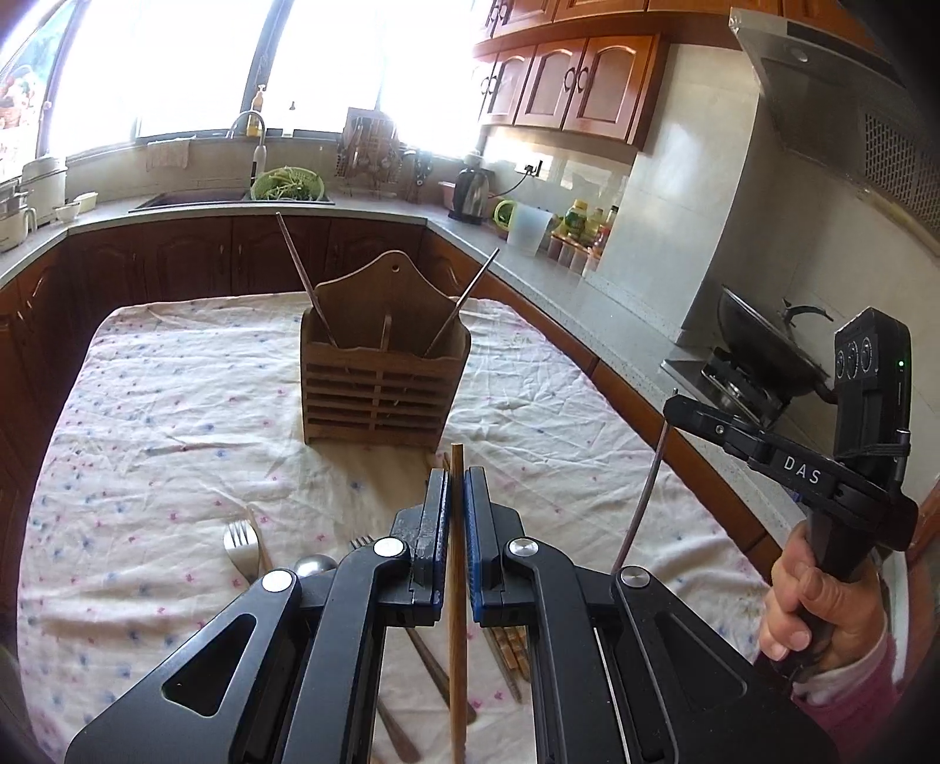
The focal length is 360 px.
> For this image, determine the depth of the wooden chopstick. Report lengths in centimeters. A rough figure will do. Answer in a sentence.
From the viewpoint of this photo, the wooden chopstick is 11 centimetres away.
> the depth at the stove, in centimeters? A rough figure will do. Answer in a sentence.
The distance between the lens and the stove is 60 centimetres.
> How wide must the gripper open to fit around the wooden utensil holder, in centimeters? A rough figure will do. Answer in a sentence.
The span of the wooden utensil holder from edge to edge is 15 centimetres.
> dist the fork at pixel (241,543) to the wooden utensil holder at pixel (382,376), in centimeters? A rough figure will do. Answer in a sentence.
The distance of the fork from the wooden utensil holder is about 19 centimetres.
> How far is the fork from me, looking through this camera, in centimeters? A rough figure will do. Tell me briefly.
The fork is at a depth of 23 centimetres.
